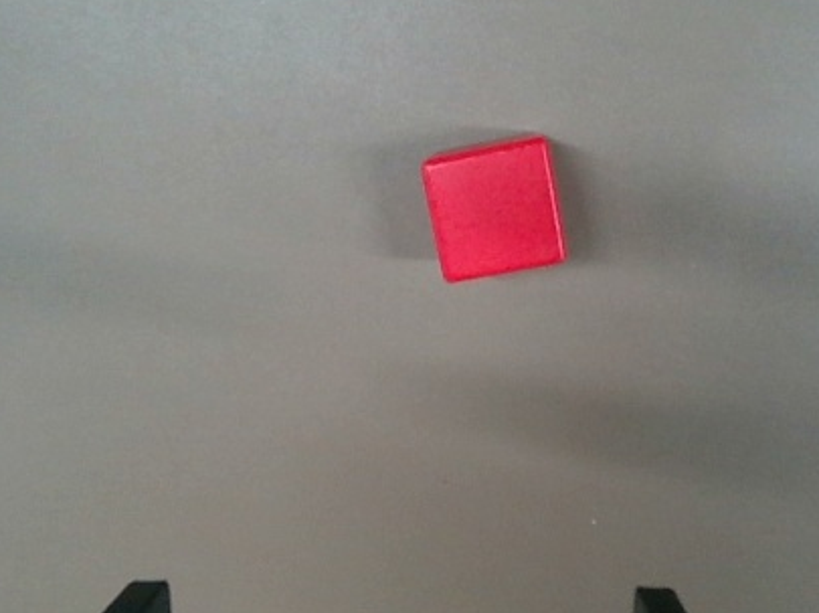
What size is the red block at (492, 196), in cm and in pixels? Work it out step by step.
Actual span ≈ 4.9 cm
Opposite edges: (483, 146), (506, 271)
Apparent span = √((506 - 483)² + (271 - 146)²) = 127 px
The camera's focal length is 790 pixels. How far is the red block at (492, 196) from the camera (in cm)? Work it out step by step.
Depth = focal length × actual span / apparent span = 790 × 4.9 / 127 = 30.5 cm
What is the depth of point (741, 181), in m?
0.340
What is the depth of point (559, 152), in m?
0.341
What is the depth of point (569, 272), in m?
0.356
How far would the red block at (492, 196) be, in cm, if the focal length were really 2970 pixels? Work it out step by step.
Depth = focal length × actual span / apparent span = 2970 × 4.9 / 127 = 114.6 cm
